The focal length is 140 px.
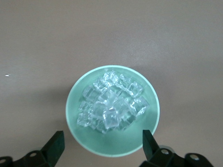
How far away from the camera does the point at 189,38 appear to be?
0.23 meters

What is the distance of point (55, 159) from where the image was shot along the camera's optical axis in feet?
0.41

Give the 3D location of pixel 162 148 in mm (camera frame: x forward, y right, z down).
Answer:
(107, 40, 52)

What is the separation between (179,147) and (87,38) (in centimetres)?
26.0

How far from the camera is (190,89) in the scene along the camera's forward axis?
239 millimetres

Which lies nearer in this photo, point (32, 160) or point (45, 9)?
point (32, 160)

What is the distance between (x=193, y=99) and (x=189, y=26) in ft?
0.42

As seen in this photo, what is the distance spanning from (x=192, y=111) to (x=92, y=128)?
18.1 cm

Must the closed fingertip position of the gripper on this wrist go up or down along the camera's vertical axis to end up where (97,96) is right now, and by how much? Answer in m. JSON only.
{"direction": "up", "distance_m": 0.039}

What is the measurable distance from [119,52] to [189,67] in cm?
12.6

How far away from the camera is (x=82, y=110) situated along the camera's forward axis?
0.22 metres

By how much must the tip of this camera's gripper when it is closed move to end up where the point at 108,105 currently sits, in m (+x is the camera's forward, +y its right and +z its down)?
(0.050, 0.005, -0.027)

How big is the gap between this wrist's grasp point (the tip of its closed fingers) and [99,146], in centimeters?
5.7

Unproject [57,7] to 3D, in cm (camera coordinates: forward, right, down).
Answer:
(23.1, -9.6, -13.3)

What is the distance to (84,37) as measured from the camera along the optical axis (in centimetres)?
23.5

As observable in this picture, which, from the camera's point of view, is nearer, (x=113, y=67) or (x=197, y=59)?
(x=113, y=67)

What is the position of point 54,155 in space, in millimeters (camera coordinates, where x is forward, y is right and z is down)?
(124, -54, 67)

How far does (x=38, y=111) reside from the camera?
24.7 centimetres

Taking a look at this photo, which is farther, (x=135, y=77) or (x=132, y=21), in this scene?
(x=132, y=21)

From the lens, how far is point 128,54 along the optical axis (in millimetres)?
236

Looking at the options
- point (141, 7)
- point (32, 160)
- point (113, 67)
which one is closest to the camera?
point (32, 160)

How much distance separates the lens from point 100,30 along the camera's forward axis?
0.23 metres

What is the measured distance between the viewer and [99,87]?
0.702 feet

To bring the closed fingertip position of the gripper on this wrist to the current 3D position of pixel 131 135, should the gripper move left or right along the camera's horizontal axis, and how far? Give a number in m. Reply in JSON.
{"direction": "right", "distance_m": 0.041}

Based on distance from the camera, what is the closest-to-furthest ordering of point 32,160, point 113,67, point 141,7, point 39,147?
1. point 32,160
2. point 113,67
3. point 141,7
4. point 39,147

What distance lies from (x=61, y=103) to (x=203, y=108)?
0.26 metres

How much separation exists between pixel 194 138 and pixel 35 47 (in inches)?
13.10
